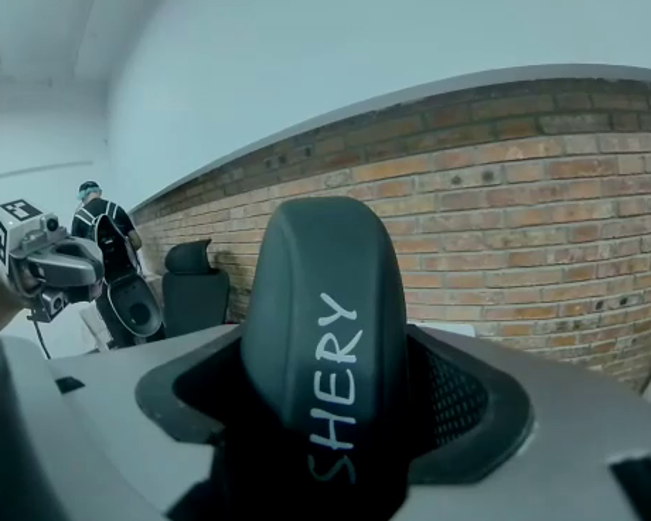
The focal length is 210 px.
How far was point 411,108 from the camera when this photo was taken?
475 mm

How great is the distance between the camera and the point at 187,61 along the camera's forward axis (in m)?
0.600

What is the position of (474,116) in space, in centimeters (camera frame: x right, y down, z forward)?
(39.4, -35.8, 41.0)

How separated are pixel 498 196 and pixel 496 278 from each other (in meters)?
0.238

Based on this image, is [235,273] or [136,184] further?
[136,184]

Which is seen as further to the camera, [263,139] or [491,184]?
[263,139]

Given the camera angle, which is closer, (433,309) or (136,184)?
(433,309)

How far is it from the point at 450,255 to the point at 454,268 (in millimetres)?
43

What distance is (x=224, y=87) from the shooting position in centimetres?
56.6

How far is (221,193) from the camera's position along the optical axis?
97.5cm

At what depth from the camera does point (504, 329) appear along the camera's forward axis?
1.872 ft

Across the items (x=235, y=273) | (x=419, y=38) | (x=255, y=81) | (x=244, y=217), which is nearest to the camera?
(x=419, y=38)

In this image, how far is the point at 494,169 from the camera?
44.0 centimetres

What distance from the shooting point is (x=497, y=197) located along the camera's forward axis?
1.518 ft

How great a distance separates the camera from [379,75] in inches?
14.47

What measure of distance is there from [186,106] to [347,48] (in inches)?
30.36

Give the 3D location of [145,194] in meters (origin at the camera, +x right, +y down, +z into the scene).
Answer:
(-1.269, -0.413, 1.188)

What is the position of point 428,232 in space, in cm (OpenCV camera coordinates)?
(30.2, -7.5, 59.0)

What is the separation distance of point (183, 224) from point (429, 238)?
1.463 meters

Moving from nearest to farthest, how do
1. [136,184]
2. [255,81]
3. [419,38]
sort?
[419,38] → [255,81] → [136,184]

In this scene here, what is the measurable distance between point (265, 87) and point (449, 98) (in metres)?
0.535

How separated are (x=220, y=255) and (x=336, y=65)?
42.75 inches

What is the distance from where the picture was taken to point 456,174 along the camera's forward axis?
19.43 inches
